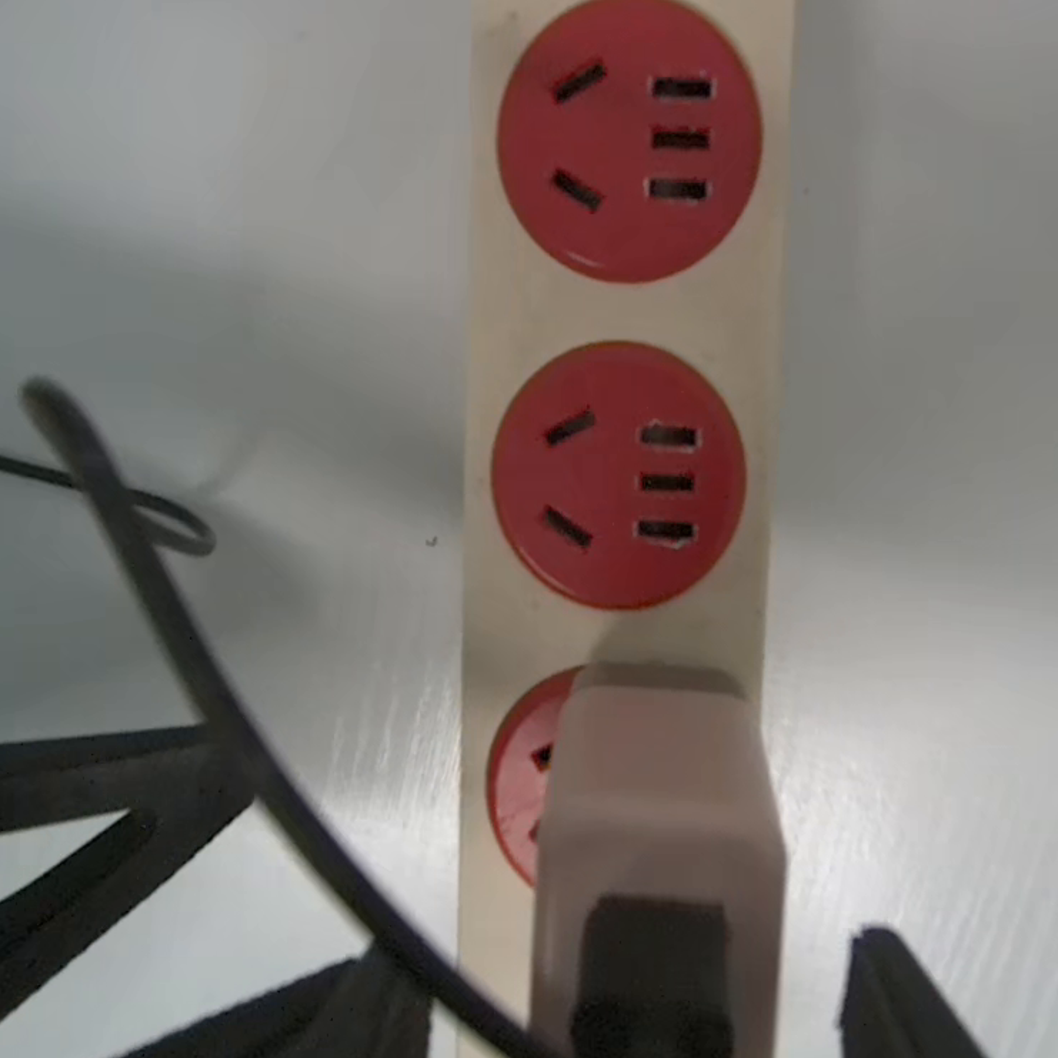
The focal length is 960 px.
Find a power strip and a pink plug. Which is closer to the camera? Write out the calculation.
Power strip: pixel (626, 311), depth ~ 13.8 cm
Pink plug: pixel (656, 801), depth ~ 9.8 cm
Depths: 9.8 < 13.8
Closer: pink plug
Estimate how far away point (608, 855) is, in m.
0.096
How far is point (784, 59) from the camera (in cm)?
13.3
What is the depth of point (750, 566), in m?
0.141
